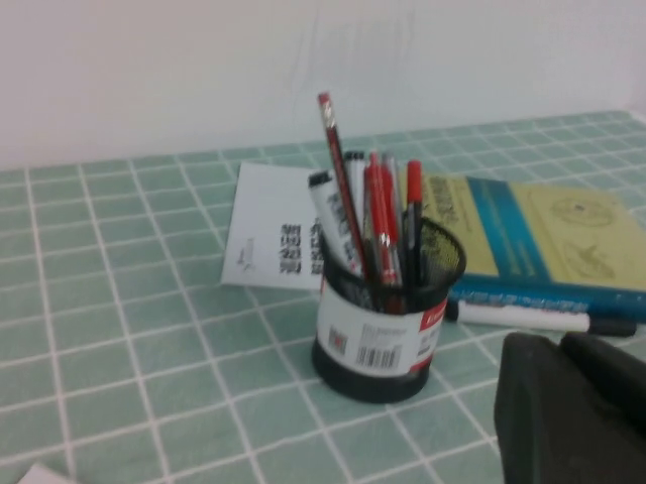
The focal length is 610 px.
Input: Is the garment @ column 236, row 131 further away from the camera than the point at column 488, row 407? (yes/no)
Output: Can't see any garment
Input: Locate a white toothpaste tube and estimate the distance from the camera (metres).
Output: Not found
